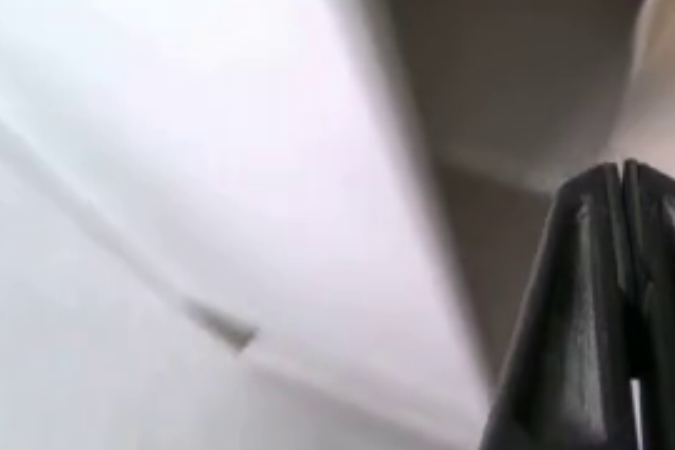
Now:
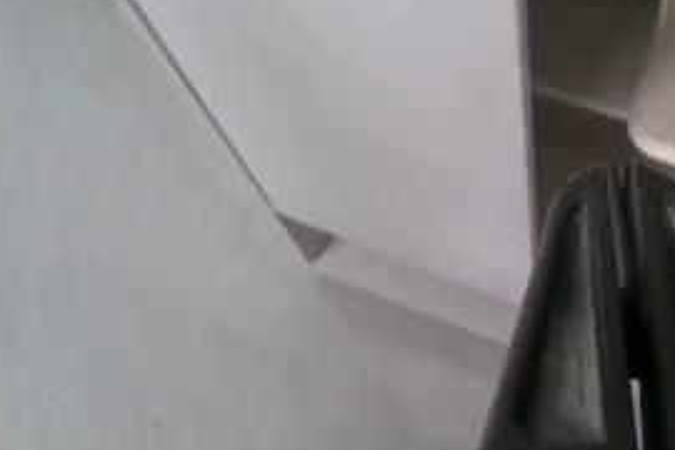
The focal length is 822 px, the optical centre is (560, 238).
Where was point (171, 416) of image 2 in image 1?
out of view
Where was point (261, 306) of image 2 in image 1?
[179, 405]
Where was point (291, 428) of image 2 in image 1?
out of view
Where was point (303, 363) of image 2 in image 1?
out of view
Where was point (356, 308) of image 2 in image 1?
[289, 411]
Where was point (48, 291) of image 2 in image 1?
out of view
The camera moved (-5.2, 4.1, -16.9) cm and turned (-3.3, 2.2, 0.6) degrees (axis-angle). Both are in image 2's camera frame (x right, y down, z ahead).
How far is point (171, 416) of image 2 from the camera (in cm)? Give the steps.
In image 1: out of view, so can't triangulate
Estimated depth ~ 92.7 cm
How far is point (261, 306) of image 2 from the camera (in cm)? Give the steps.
In image 1: (179, 405)
Lens distortion: small
With the camera's turn undone = (179, 405) rotated by (3.3, -2.2, -0.6) degrees = (146, 363)
Parallax in x = 146 - 261 = -115 px
Pixels from centre = 146 - 560 = -414 px
Depth = (focal length * move right - pixels from centre * move ahead) / parallax = (822 * (-5.2) - (-414) * (-16.9)) / (-115) = (-4274.4 - 6996.6) / (-115) = -11271 / (-115) = 98.0 cm
